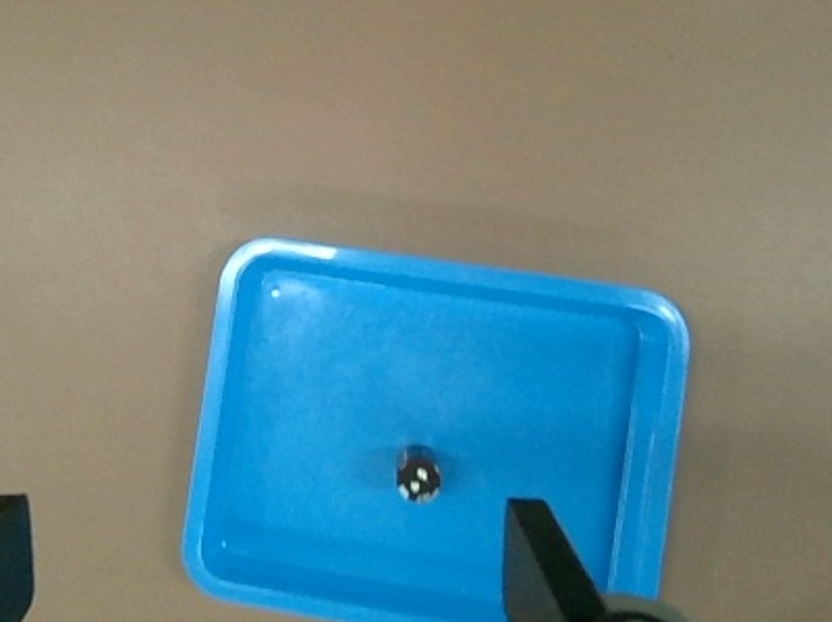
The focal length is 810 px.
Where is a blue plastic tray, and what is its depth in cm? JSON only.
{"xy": [540, 384], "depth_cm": 59.3}
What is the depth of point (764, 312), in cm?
58.3
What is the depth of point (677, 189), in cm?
59.2
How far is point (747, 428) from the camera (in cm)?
58.0
